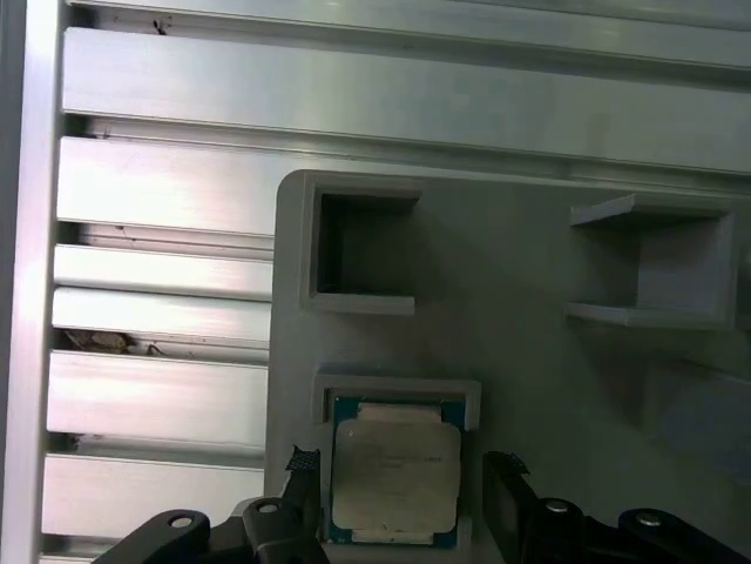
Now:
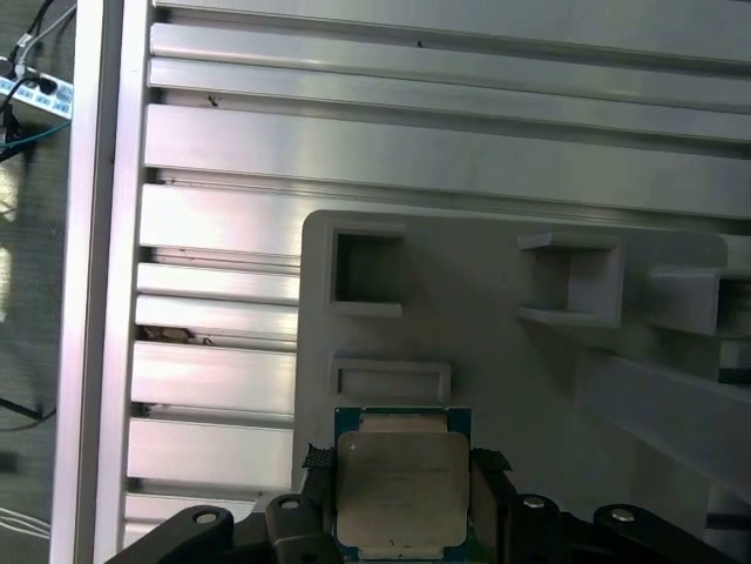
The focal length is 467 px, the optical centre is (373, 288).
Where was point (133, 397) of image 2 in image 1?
[49, 426]
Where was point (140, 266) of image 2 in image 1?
[58, 248]
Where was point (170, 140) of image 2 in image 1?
[99, 77]
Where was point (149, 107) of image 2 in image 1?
[68, 31]
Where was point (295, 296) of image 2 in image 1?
[269, 289]
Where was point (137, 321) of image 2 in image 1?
[55, 323]
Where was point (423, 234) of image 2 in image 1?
[442, 204]
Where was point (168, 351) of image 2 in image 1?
[99, 364]
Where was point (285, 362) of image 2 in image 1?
[256, 378]
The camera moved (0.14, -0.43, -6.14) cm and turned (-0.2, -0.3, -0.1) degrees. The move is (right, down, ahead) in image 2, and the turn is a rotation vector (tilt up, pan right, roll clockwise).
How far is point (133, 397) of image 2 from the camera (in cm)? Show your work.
In image 1: (49, 426)
Lens distortion: small
With the camera's turn undone = (49, 426) rotated by (0.2, 0.3, 0.1) degrees = (53, 423)
Disparity in x = 53 − 133 = -80 px
Pixels from centre = 53 − 373 = -320 px
Depth = (focal length × move right − pixels from centre × move ahead) / disparity = (467 × 0.14 − (-320) × (-6.14)) / (-80) = (65.38 − 1964.8) / (-80) = -1899.42 / (-80) = 23.7 cm
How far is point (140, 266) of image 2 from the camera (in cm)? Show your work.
In image 1: (58, 248)
Lens distortion: small
With the camera's turn undone = (58, 248) rotated by (0.2, 0.3, 0.1) degrees = (62, 246)
Disparity in x = 62 − 140 = -78 px
Pixels from centre = 62 − 373 = -311 px
Depth = (focal length × move right − pixels from centre × move ahead) / disparity = (467 × 0.14 − (-311) × (-6.14)) / (-78) = (65.38 − 1909.54) / (-78) = -1844.16 / (-78) = 23.6 cm
